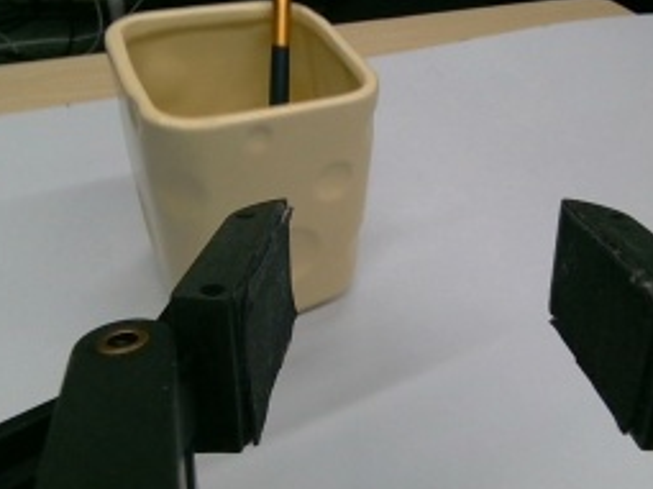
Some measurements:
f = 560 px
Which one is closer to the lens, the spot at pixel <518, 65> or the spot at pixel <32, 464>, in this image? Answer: the spot at pixel <32, 464>
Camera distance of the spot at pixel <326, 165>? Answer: 19.5 centimeters
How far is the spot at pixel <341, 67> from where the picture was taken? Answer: 21.0 centimeters
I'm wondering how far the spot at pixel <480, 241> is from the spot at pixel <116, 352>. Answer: 24.6 centimeters
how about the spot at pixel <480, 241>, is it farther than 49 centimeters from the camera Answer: nope
